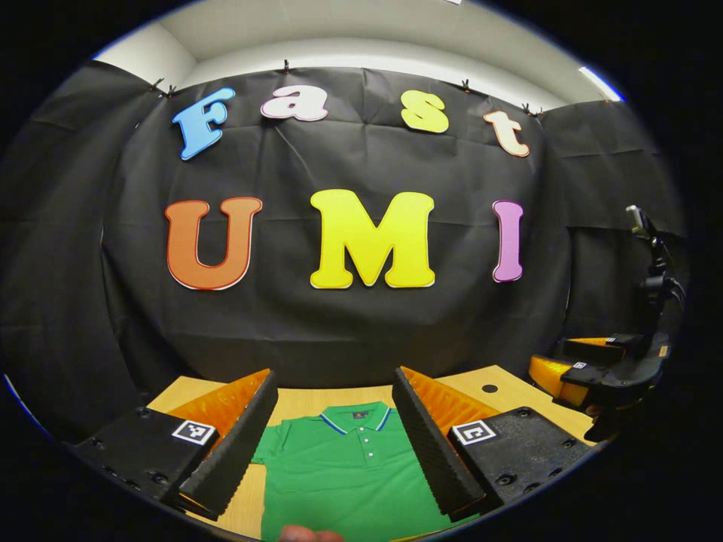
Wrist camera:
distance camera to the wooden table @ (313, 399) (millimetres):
542
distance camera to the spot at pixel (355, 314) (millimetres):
608
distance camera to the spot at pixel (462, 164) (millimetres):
661
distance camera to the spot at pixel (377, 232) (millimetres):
613
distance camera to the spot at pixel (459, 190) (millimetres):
656
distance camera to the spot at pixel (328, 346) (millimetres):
604
